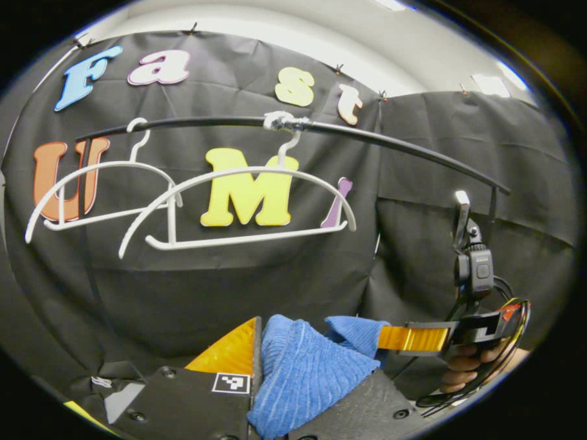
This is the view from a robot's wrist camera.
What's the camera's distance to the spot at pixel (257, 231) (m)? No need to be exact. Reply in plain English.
The distance from the camera to the spot at pixel (257, 231) is 0.74 m.
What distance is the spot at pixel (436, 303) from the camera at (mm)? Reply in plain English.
The distance from the camera to the spot at pixel (436, 303) is 636 mm.
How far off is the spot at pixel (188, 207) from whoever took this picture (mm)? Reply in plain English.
From the lens, the spot at pixel (188, 207) is about 576 mm away.
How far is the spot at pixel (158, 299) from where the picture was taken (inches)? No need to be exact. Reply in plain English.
The range from the camera to the spot at pixel (158, 299) is 21 in.
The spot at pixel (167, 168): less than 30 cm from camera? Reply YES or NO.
NO
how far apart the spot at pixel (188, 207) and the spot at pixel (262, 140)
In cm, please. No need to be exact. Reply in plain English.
Measured point to point, the spot at pixel (188, 207) and the spot at pixel (262, 140) are 36 cm apart.
